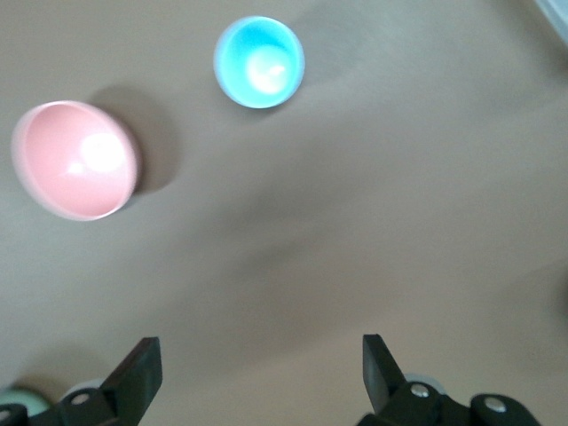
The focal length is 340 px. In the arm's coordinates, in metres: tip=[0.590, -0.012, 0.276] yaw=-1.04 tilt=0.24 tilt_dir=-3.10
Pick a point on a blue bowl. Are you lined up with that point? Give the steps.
Blue bowl: at (259, 53)
Going straight down, the gripper lands at: (300, 189)
Error right in the picture ≈ -0.047 m
Error up in the picture ≈ 0.155 m
Picture right, in the arm's axes = (cos(yaw), sin(yaw)) = (cos(-1.04), sin(-1.04)) = (0.506, -0.862)
Picture up, in the arm's axes = (-sin(yaw), cos(yaw)) = (0.862, 0.506)
Move = error right × picture right + error up × picture up = -0.047 × (0.506, -0.862) + 0.155 × (0.862, 0.506) = (0.110, 0.119) m
Goal = tip + move = (0.590, -0.012) + (0.110, 0.119) = (0.700, 0.107) m
Distance to move = √(0.110² + 0.119²) = 0.162 m
Lined up (within 0.02 m)? 0.162 ≥ 0.02, so no
